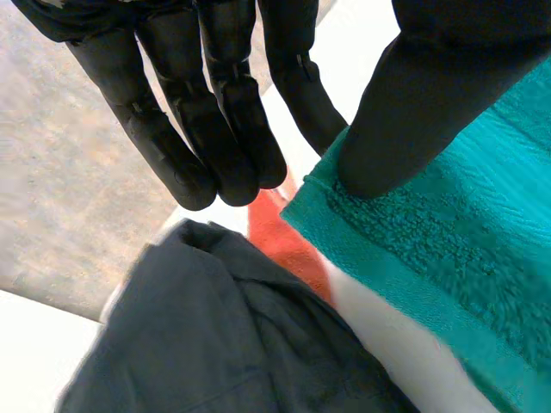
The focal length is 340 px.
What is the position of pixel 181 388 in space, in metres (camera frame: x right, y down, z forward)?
(-0.062, 0.118, 0.220)

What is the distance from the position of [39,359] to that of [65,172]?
276 mm

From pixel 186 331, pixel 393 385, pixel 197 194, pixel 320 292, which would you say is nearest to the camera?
pixel 197 194

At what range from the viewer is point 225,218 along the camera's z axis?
46.6 centimetres

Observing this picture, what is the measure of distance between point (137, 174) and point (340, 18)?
0.42m

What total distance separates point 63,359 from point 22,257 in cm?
16.9

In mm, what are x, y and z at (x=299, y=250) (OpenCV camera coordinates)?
(20, 37, 301)

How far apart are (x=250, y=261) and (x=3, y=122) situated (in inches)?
17.11

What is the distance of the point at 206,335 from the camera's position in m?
0.22

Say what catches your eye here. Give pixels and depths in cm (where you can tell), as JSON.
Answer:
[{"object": "towel", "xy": [448, 259]}, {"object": "orange cloth", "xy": [284, 237], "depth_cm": 31.1}, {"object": "dark grey garment", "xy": [225, 336], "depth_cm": 21.9}]

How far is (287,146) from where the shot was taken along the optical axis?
1.516 feet

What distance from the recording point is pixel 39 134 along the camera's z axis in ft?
1.56

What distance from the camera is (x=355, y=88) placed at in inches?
16.53

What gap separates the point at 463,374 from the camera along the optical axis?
0.578ft

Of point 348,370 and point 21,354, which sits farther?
point 21,354

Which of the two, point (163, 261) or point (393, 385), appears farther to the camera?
point (163, 261)

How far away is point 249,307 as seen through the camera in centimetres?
22.4

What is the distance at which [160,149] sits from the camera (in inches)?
4.51
